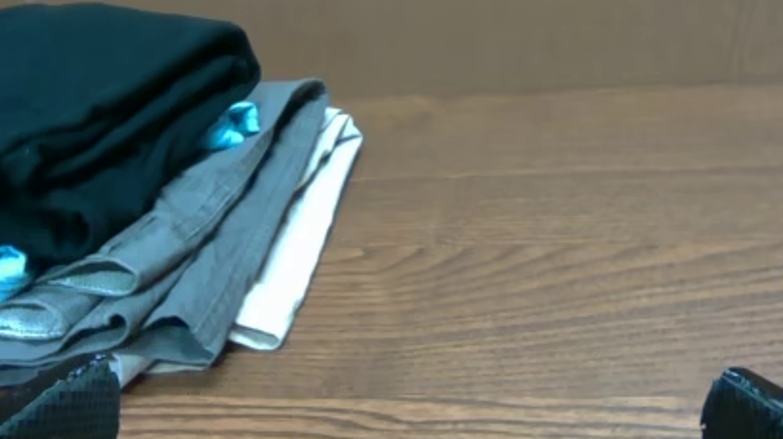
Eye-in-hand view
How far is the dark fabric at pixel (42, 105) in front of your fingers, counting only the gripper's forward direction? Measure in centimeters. 22.9 cm.
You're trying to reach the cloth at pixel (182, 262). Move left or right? Pretty sure it's left.
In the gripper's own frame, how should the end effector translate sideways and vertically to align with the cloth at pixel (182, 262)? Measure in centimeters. It's 12.2 cm to the left and 11.2 cm down.
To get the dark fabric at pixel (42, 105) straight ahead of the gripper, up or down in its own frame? It's down.
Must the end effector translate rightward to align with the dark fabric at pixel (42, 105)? No
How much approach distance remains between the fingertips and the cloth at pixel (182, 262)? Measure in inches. Close to 7.8 in.
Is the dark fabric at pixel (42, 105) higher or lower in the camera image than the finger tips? The dark fabric at pixel (42, 105) is higher in the camera image.
